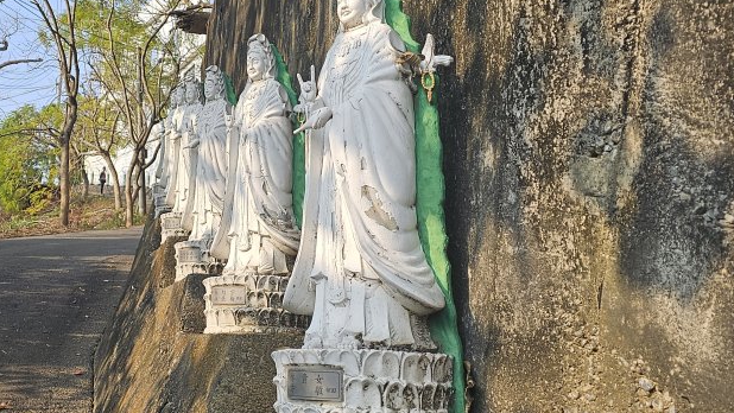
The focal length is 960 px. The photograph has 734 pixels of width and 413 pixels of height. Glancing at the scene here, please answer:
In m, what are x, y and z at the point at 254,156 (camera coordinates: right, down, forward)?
(-0.62, -0.28, 5.21)

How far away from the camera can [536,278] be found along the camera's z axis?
3311 millimetres

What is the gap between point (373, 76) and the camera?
3.72 meters

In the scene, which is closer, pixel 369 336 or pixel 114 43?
pixel 369 336

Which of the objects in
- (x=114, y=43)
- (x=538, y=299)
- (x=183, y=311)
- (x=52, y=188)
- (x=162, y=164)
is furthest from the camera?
(x=52, y=188)

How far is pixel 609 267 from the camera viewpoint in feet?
9.93

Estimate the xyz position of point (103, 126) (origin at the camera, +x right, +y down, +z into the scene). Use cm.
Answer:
(-729, -222, 2604)

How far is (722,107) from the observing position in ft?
8.89

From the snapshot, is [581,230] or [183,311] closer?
[581,230]

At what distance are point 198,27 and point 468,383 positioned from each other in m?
9.96

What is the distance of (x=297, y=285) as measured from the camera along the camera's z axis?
13.0 feet

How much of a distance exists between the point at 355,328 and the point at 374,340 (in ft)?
0.26

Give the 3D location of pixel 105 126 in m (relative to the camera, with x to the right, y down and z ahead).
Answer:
(-7.28, -2.23, 26.13)

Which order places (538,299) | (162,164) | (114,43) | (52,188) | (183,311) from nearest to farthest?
1. (538,299)
2. (183,311)
3. (162,164)
4. (114,43)
5. (52,188)

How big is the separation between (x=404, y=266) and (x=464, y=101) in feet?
2.31

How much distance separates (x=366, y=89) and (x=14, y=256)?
31.6ft

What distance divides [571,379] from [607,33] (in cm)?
111

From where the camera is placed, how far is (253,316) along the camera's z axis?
4.95m

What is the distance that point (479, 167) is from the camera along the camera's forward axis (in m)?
3.64

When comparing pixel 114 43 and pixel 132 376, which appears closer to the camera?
pixel 132 376

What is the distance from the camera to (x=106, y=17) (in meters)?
21.7

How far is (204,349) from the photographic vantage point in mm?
4886

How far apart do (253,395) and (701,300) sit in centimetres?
236
